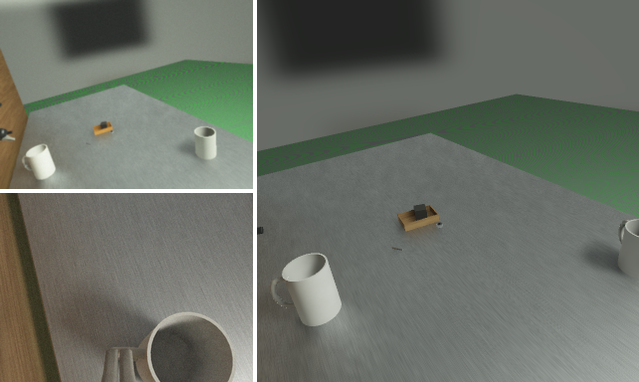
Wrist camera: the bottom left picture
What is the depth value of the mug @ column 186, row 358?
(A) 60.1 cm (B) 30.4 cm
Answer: B
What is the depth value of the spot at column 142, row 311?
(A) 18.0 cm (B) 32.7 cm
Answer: B
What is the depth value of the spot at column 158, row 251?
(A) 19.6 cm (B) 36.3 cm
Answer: B
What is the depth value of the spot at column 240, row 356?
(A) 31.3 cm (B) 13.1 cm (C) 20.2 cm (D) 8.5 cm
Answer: A
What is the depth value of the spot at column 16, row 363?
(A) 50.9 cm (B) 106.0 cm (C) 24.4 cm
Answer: C
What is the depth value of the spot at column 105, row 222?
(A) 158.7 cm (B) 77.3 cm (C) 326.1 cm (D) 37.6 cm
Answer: D
